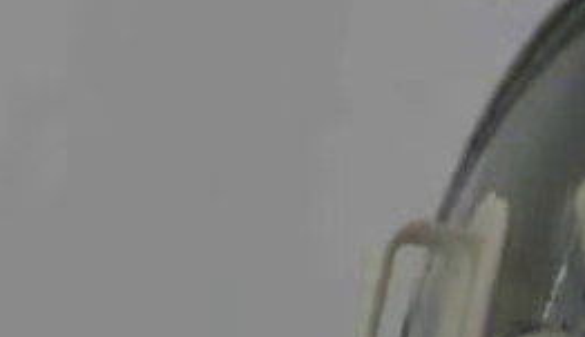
<question>The spot at pixel (380, 150) — depth? Answer in a sentence.</question>
<answer>It's roughly 24.4 inches from the lens.</answer>
<question>Determine whether the spot at pixel (32, 85) is positioned at a distance of less than 57 inches from the camera.</question>
<answer>Yep.</answer>
<question>Distance of the spot at pixel (380, 150) relative to the spot at pixel (244, 157)? Tell me briefly.</question>
<answer>About 4.4 inches apart.</answer>
